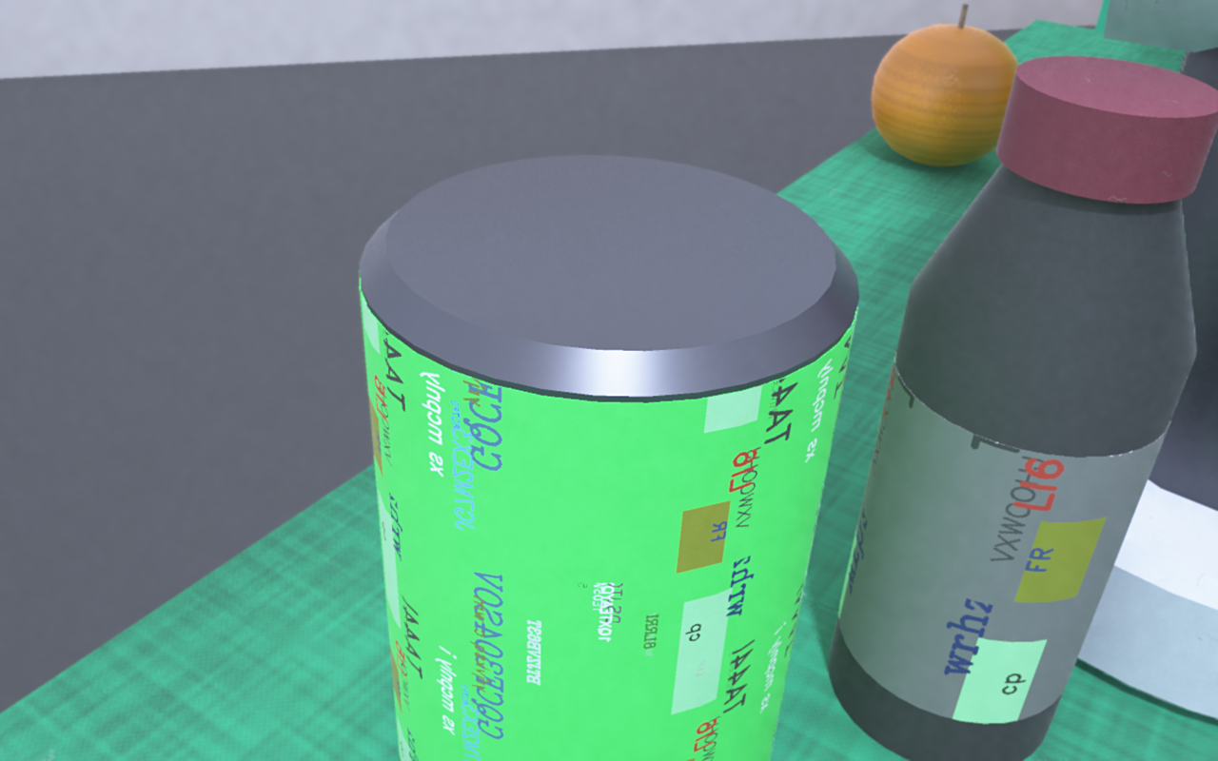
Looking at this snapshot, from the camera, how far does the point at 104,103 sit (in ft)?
9.483

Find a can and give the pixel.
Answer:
(599,456)

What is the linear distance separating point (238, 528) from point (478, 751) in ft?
4.641

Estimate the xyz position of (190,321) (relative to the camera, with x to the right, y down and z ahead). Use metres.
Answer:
(-0.751, -0.107, 1.958)

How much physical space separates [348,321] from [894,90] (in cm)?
162.5

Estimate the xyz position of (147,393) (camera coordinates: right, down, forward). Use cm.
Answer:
(-74.5, 2.1, 175.9)

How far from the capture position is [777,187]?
103.12 inches

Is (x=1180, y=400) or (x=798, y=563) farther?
(x=1180, y=400)

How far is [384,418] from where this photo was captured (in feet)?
0.511

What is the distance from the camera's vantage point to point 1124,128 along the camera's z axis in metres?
0.155

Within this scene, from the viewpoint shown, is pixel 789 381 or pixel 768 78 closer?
pixel 789 381

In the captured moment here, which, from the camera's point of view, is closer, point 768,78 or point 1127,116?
point 1127,116

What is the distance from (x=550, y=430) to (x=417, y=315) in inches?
0.94

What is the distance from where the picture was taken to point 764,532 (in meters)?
0.155

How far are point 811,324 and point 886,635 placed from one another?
0.090 metres

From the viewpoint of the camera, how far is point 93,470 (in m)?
1.586

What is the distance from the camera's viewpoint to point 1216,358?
0.731 feet

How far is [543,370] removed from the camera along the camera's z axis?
0.134m
